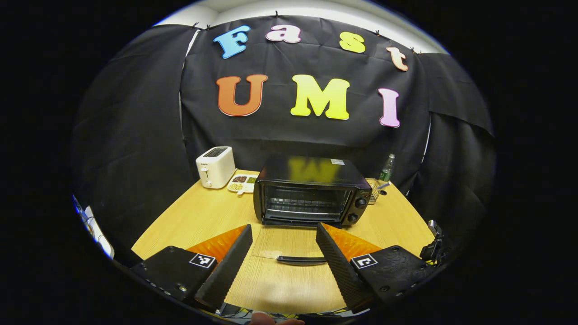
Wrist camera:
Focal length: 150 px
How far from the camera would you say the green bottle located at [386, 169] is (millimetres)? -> 593
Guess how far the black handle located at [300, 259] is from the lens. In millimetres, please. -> 284
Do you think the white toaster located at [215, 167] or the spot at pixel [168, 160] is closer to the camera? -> white toaster located at [215, 167]
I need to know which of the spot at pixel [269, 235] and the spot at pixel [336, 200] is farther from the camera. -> spot at pixel [336, 200]
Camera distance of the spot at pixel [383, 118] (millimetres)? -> 681
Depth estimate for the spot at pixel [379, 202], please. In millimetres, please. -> 509
